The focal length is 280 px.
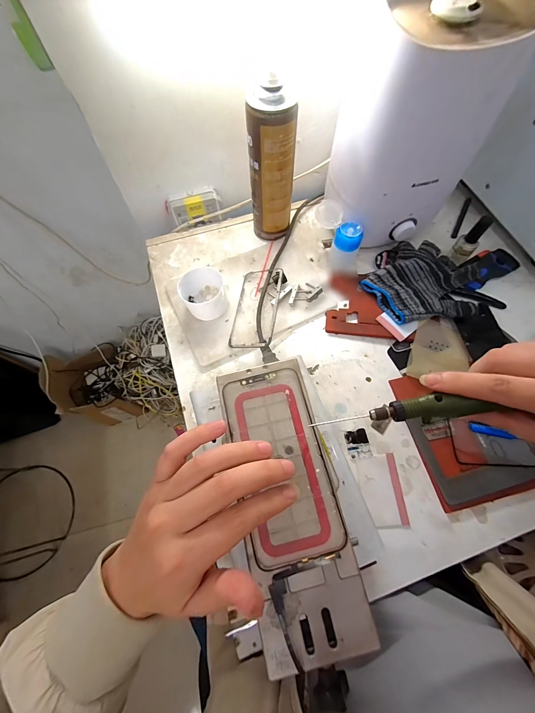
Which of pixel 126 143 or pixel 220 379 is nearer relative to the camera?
pixel 220 379

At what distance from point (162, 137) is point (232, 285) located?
23.0 cm

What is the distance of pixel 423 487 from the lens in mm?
348

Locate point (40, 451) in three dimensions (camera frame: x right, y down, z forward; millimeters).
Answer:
(-866, 361, 1068)

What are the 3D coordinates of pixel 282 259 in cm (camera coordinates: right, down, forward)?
(2.6, -16.4, 47.5)

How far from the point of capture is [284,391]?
24.0 centimetres

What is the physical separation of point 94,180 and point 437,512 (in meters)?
0.86

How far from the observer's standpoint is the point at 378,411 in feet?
0.73

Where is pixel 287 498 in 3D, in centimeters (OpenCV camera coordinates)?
(1.4, 9.9, 19.5)

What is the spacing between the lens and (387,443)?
369mm

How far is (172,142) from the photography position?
0.42 meters

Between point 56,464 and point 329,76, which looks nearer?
point 329,76

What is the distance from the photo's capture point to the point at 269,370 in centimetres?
24.8

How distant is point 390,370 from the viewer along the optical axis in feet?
1.34

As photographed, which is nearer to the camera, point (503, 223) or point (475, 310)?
point (475, 310)

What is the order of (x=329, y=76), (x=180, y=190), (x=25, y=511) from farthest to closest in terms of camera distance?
1. (x=25, y=511)
2. (x=180, y=190)
3. (x=329, y=76)

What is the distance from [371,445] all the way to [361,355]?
12.9 centimetres

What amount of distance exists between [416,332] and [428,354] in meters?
0.04

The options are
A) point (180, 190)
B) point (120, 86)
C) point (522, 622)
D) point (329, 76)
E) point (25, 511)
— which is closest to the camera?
point (522, 622)

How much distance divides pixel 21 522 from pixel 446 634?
1290 mm

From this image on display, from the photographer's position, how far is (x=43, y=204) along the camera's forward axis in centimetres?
58.8

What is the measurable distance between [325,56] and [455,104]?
206mm

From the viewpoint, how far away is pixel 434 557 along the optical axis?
0.32 m
